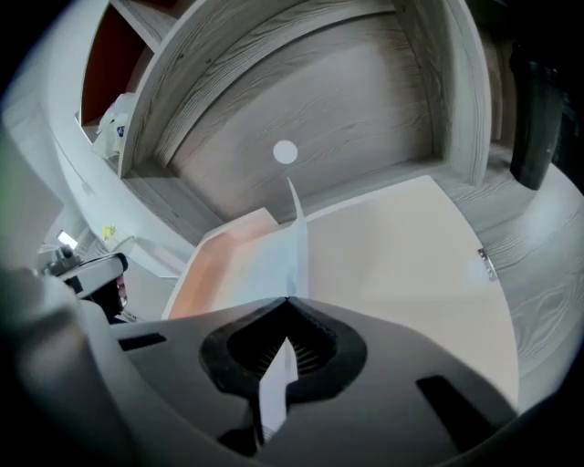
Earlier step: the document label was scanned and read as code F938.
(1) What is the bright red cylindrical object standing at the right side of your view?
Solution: It's black, not red.
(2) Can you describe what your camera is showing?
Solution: A gripper is over an open folder or booklet with pale pages on a grey wood-grain surface, with a dark cylindrical object at the right and shelving at the left.
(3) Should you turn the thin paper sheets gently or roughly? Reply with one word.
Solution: Gently
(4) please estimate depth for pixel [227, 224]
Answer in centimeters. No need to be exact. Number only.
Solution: 32
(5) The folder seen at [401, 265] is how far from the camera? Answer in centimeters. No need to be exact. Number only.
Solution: 13
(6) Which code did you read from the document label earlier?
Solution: F938
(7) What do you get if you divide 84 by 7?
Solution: It's 12.
